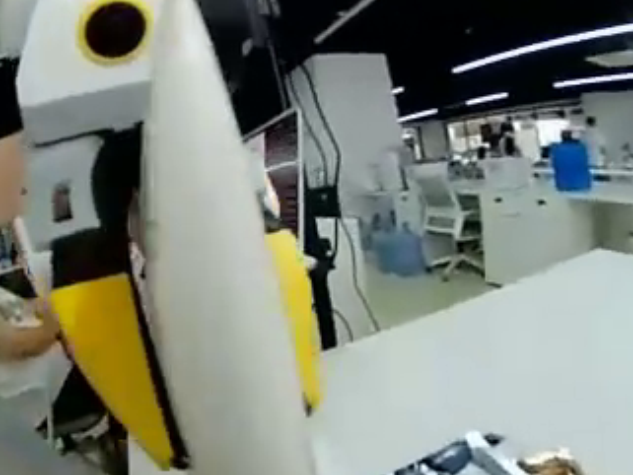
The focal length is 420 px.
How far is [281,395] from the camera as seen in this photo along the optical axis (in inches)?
3.03

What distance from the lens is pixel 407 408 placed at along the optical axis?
1.390 ft

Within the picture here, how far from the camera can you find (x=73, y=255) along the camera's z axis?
0.098m

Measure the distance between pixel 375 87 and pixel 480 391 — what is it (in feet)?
15.130

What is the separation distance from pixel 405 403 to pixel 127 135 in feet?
1.339

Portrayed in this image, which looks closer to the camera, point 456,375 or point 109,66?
point 109,66

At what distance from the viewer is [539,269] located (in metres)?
2.462

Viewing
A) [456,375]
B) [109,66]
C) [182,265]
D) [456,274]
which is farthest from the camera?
[456,274]

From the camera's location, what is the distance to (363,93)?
14.932 feet

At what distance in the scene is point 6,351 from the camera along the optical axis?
1.023 m

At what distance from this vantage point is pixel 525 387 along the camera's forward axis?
16.41 inches

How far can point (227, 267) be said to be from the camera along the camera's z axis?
0.246ft

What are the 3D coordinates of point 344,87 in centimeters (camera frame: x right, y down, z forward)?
(34.6, -171.8, 451.6)

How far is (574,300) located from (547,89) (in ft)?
17.371

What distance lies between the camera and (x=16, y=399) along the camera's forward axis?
3.295 ft

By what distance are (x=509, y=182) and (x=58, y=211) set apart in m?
3.143

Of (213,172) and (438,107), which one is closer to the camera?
(213,172)

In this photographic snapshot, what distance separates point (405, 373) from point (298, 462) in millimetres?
462

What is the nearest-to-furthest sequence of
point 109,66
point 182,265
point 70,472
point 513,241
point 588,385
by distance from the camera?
point 182,265 < point 109,66 < point 70,472 < point 588,385 < point 513,241

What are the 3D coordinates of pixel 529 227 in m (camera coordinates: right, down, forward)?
(1.411, -0.117, 2.494)

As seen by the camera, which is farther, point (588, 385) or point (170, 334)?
point (588, 385)

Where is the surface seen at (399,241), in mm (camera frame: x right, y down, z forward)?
(704, 20, 3488)

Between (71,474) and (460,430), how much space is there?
37.3 centimetres
